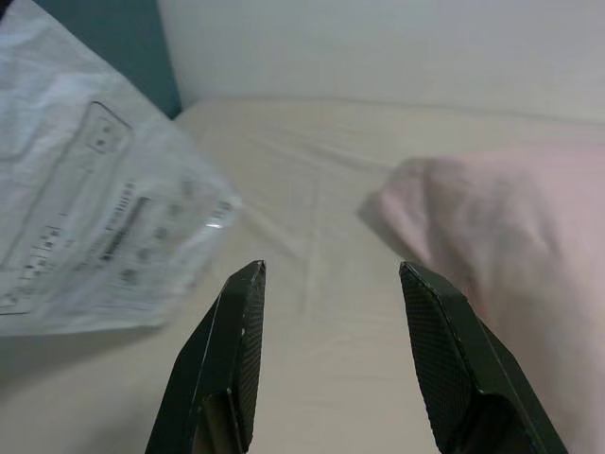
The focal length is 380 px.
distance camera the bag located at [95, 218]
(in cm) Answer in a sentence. That's 27.8 cm.
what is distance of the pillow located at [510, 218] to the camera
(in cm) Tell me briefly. Around 39.9 cm.
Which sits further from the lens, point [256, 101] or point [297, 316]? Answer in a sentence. That's point [256, 101].
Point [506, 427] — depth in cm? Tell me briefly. About 6.6 cm from the camera.
